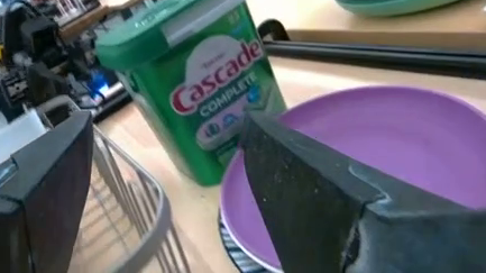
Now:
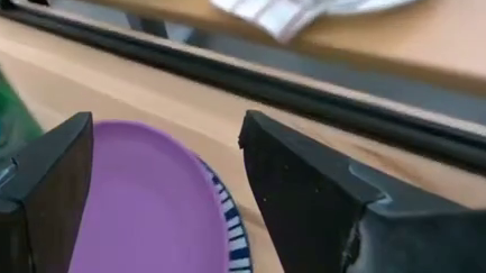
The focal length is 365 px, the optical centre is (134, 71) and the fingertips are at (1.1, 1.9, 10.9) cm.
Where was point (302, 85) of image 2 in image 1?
out of view
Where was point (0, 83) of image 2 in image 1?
[263, 56]
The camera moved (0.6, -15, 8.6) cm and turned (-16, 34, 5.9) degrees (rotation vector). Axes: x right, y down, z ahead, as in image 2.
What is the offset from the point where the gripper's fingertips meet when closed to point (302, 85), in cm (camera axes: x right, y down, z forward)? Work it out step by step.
Same point in image 1: out of view, so can't triangulate
Estimated depth ≈ 32.9 cm
Right of the camera ≈ 15.3 cm
Down from the camera ≈ 1.3 cm
From the fingertips = (right, down, depth) - fingertips = (15.3, 1.3, 32.9) - (1.1, 1.9, 10.9) = (14.2, -0.6, 22.0) cm
Between the fingers? no
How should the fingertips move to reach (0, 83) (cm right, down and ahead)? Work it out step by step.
Same point in image 1: (263, 56)
Lens distortion: small
Corrected for the turn = (263, 56) rotated by (16, -34, -5.9) degrees = (31, -54)
Parallax in y = -54 - 83 = -137 px
Pixels from centre = -54 - 71 = -125 px
Depth = (focal length * move down - pixels from centre * move ahead) / parallax = (365 * (-15) - (-125) * 8.6) / (-137) = (-5475 - (-1075)) / (-137) = -4400 / (-137) = 32.1 cm
Right of the camera = (x - centre x) * depth / focal length = (0 - 134) * 32.1 / 365 = -11.8 cm
Down from the camera = (y - centre y) * depth / focal length = (83 - 71) * 32.1 / 365 = 1.1 cm
From the fingertips = (right, down, depth) - fingertips = (-11.8, 1.1, 32.1) - (1.1, 1.9, 10.9) = (-12.9, -0.8, 21.2) cm
Between the fingers? no
